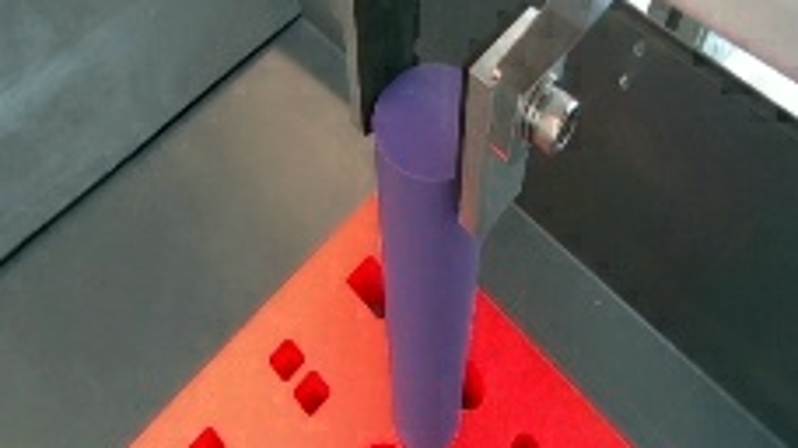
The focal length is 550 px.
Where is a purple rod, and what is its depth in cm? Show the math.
Pixel: (428, 257)
Opposite edges: (386, 263), (477, 257)
Apparent span = √((477 − 386)² + (263 − 257)²) = 91 px
True span ≈ 2.9 cm
Distance = focal length × true span ÷ apparent span = 550 × 2.9 ÷ 91 = 17.5 cm
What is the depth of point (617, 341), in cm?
42.1
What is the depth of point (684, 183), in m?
0.34
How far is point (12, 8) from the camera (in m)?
0.43
